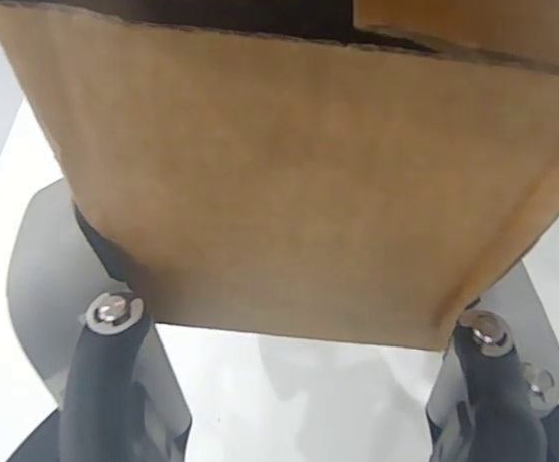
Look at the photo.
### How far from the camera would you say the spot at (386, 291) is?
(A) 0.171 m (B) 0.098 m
(B)

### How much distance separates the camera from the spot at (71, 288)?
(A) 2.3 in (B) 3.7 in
(B)

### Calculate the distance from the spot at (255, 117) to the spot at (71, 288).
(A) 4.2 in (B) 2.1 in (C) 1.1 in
(B)

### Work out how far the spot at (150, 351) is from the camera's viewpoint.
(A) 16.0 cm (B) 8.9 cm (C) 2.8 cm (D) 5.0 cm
(B)

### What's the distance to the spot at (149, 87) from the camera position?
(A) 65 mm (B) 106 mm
(A)

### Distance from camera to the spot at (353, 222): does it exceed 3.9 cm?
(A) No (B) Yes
(B)

